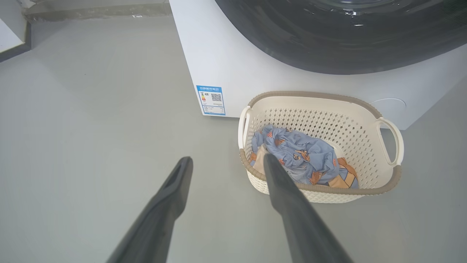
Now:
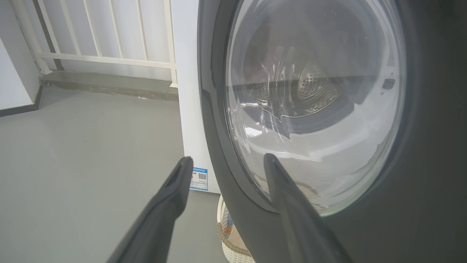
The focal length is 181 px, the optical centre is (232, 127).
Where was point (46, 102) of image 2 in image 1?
[38, 39]
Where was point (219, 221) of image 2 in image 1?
[241, 147]
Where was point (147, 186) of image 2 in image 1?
[158, 115]
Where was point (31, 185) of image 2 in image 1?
[42, 127]
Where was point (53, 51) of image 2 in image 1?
out of view
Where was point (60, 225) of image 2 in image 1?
[77, 162]
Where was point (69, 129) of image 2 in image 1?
[67, 64]
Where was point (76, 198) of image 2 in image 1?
[87, 134]
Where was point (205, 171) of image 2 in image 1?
[219, 89]
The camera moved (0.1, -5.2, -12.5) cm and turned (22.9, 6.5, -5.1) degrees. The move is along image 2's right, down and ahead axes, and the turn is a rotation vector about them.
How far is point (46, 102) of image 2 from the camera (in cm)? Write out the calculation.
Same point in image 1: (38, 39)
Lens distortion: too large to triangulate
Depth by eye ≈ 111.8 cm
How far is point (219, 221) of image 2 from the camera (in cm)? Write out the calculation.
Same point in image 1: (241, 147)
Lens distortion: small
Corrected for the turn = (241, 147) rotated by (-22.9, -6.5, 5.1) degrees = (214, 228)
Disparity in y = 228 - 221 = 7 px, too small to triangulate
Depth by eye ≈ 41.5 cm
